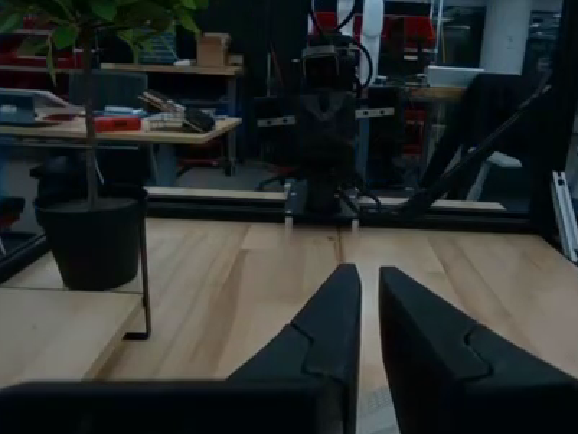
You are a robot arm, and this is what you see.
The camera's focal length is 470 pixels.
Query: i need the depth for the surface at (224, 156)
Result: roughly 437.0cm
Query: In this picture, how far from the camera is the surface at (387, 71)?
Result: roughly 283.6cm
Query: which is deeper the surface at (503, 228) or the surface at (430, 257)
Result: the surface at (503, 228)
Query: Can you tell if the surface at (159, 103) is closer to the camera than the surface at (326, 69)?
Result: no
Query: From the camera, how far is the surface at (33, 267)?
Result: roughly 60.1cm
